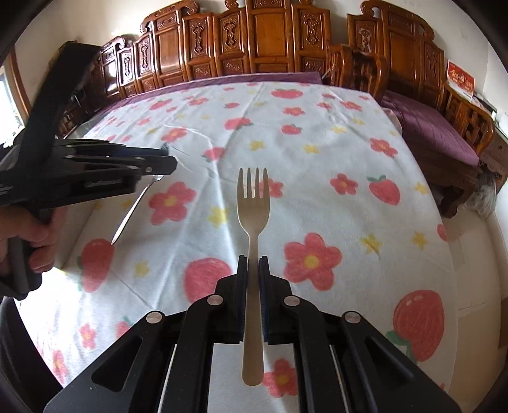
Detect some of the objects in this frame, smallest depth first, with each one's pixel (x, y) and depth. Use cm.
- floral tablecloth: [355, 223], 18.9 cm
- purple seat cushion: [312, 77], 79.7 cm

